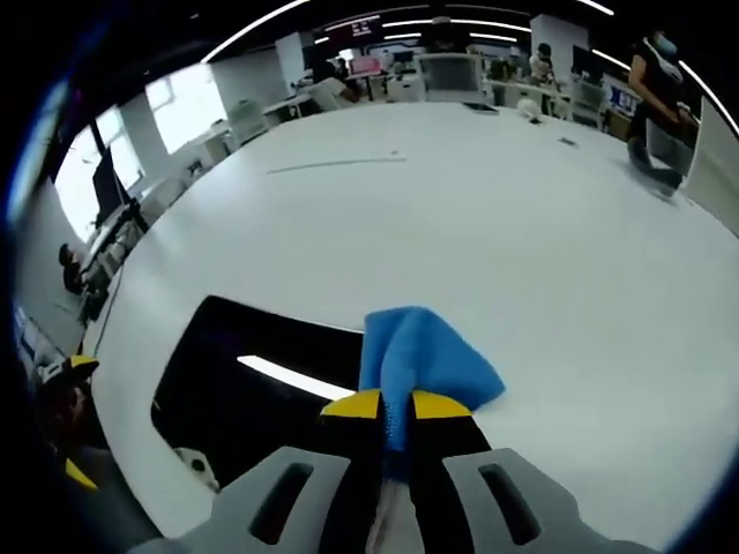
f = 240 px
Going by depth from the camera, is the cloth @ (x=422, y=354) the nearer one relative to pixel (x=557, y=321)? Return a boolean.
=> True
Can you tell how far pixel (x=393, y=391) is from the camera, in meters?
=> 0.101 m.
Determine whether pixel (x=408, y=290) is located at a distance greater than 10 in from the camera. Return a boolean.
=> False
